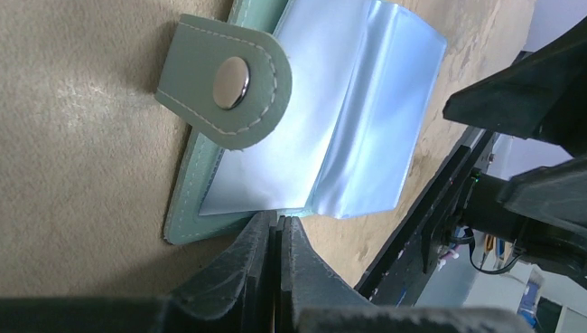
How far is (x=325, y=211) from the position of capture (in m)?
0.174

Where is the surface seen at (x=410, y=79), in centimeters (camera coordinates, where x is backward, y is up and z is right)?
(-17.9, 4.0, 5.4)

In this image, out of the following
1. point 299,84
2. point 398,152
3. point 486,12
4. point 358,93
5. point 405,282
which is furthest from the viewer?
point 405,282

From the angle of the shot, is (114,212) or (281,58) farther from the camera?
(114,212)

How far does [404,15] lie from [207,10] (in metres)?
0.089

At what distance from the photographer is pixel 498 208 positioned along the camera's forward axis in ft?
1.321

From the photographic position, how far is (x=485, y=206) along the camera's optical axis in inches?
16.09

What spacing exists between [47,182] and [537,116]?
23.0 centimetres

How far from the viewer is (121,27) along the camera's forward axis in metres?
0.088

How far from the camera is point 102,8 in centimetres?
8.3

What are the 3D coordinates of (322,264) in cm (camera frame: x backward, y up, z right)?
(-9.3, -2.3, 0.7)

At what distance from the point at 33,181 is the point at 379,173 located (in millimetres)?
142

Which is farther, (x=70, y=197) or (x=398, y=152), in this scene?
(x=398, y=152)

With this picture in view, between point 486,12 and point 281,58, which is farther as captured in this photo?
point 486,12

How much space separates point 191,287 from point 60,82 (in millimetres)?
51

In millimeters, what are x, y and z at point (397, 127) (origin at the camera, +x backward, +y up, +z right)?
(-185, 19, 50)

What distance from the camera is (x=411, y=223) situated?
0.340 meters

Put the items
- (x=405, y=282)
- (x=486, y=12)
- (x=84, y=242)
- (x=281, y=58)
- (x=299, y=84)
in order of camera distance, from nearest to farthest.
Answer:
(x=281, y=58)
(x=84, y=242)
(x=299, y=84)
(x=486, y=12)
(x=405, y=282)

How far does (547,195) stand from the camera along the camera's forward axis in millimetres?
142

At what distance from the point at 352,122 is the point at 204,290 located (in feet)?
0.344

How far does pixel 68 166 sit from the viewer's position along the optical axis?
0.291 ft

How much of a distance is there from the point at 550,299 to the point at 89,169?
310.9 cm

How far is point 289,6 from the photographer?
11.3 centimetres
